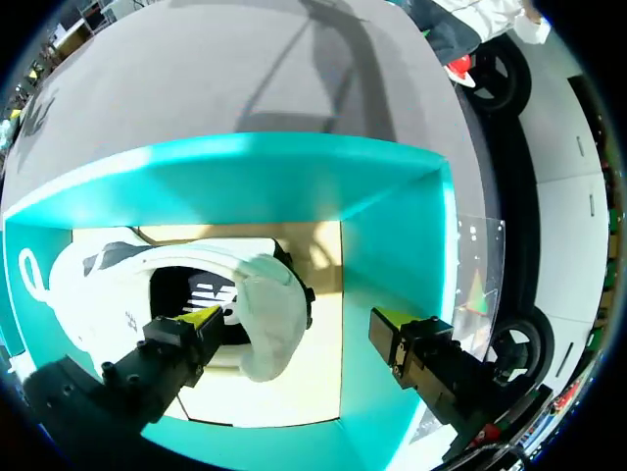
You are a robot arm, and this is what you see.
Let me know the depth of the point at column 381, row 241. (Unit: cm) 12.9 cm
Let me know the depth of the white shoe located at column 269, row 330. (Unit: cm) 7.6 cm
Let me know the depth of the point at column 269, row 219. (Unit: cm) 17.6 cm
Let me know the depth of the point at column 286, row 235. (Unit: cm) 19.3 cm
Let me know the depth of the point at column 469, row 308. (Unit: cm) 24.7 cm
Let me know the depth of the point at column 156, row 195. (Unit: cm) 8.4 cm
